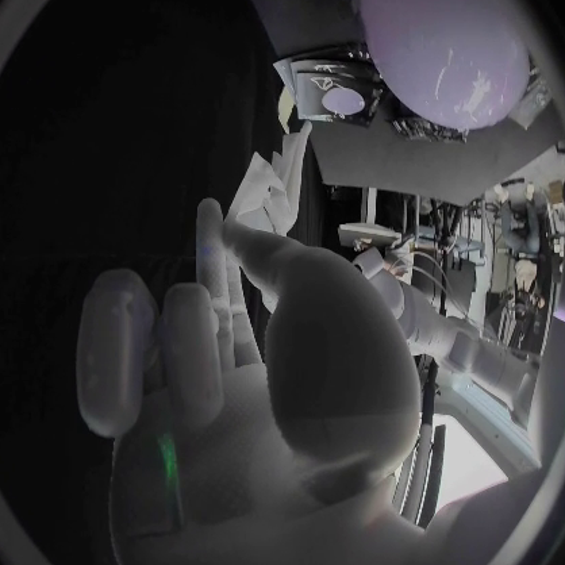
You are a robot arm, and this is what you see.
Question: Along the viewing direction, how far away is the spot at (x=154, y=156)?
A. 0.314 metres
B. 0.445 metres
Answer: A. 0.314 metres

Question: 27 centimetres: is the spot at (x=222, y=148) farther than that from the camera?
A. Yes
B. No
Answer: A. Yes

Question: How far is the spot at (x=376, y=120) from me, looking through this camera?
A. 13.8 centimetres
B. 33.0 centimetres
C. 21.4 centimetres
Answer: B. 33.0 centimetres

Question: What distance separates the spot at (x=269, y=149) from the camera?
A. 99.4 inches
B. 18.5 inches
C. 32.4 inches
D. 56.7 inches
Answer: C. 32.4 inches

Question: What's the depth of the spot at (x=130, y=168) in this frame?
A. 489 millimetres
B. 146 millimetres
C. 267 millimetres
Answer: C. 267 millimetres

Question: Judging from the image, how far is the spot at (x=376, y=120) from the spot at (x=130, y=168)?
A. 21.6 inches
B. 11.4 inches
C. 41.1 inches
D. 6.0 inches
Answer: A. 21.6 inches

